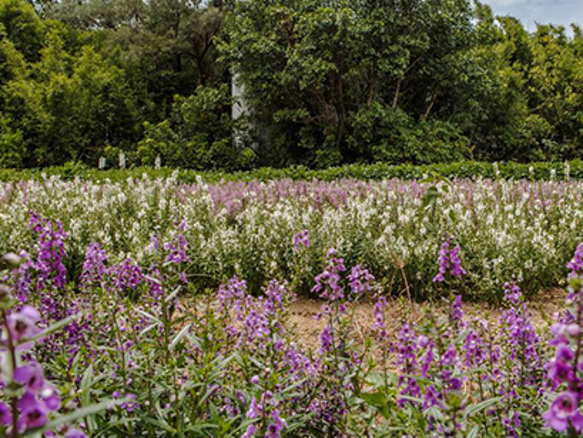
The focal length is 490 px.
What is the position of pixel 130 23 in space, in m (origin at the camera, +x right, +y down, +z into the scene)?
(-7.90, -9.68, 25.12)

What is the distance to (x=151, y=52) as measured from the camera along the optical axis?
23.3m

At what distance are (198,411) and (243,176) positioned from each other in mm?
10082

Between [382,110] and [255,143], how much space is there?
642 centimetres

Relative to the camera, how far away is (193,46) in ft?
78.1

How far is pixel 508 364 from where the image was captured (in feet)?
7.23

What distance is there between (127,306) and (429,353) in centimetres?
126

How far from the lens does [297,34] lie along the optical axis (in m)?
16.8

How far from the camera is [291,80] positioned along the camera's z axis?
1630 cm

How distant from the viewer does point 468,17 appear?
53.7 feet

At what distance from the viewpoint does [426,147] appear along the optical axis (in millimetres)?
15847

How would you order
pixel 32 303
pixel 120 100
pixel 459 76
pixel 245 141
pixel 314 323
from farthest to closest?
pixel 120 100 → pixel 245 141 → pixel 459 76 → pixel 314 323 → pixel 32 303

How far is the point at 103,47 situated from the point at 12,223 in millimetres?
23948

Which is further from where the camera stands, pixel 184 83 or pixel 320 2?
pixel 184 83

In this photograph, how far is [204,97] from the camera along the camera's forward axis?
19512mm

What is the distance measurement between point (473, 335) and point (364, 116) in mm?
14322

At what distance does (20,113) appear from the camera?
2262 cm

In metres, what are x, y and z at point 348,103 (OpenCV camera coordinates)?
(2.08, -4.16, 17.48)

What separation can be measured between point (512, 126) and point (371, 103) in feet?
22.3

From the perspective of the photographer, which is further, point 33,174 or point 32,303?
point 33,174

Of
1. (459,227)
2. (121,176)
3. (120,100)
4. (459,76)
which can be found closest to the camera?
(459,227)

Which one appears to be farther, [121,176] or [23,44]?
[23,44]

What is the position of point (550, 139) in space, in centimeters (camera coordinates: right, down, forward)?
(1100, -339, 1979)
